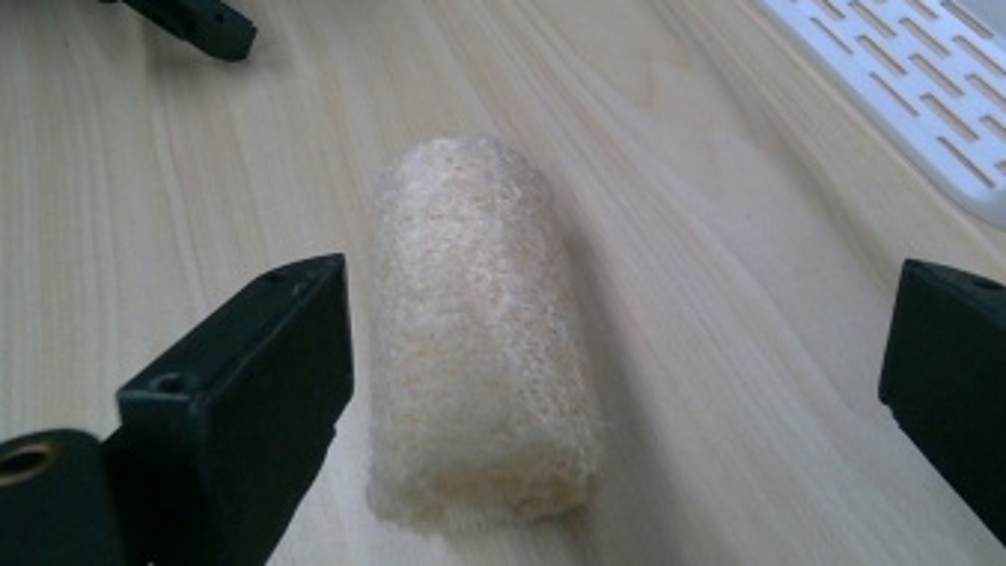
Operator: How long is it, the sponge?
A) 34.6 cm
B) 68.8 cm
C) 8.8 cm
D) 17.4 cm
Robot: C
Operator: narrower than 2.5 cm, the sponge?
A) No
B) Yes
Robot: A
Operator: How far away does the sponge sit from the point where this was shot?
A) 6.4 cm
B) 11.5 cm
Robot: B
